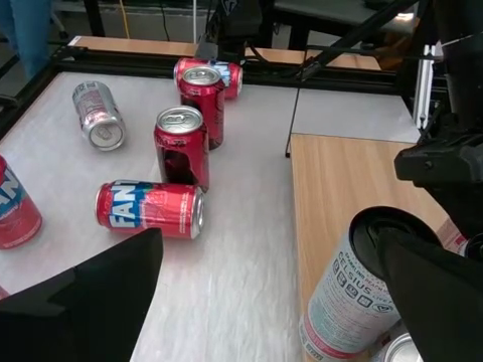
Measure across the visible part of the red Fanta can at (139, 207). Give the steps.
Physical size ≈ 12.4 cm
Edges: (95, 203), (202, 213)
Apparent size = √((202 − 95)² + (213 − 203)²) = 107 px
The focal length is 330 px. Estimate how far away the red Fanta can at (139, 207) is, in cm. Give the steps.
Distance = focal length × physical size ÷ apparent size = 330 × 12.4 ÷ 107 = 38.2 cm
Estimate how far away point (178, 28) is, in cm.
278.4
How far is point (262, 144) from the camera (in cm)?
54.8
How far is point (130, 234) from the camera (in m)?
0.415
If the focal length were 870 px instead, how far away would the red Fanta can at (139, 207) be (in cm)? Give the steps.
Distance = focal length × physical size ÷ apparent size = 870 × 12.4 ÷ 107 = 100.8 cm
